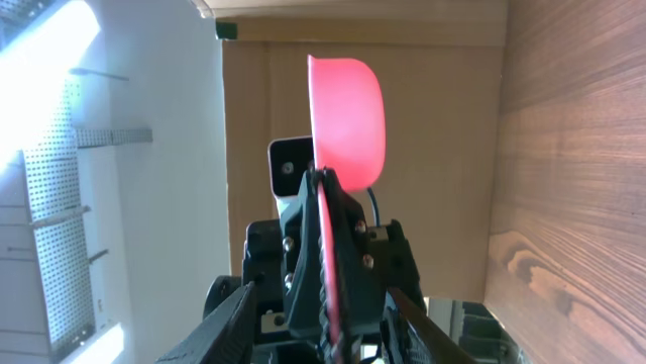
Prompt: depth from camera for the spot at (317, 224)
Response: The z-distance from the camera to the spot at (317, 224) is 0.13 meters.

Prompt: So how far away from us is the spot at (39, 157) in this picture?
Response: The scene depth at the spot at (39, 157) is 1.97 meters.

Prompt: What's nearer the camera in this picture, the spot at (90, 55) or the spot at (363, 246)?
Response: Weighing the spot at (90, 55) against the spot at (363, 246) for camera distance, the nearer is the spot at (363, 246).

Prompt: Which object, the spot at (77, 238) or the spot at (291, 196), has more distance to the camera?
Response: Of the spot at (77, 238) and the spot at (291, 196), the one sitting further away is the spot at (77, 238).

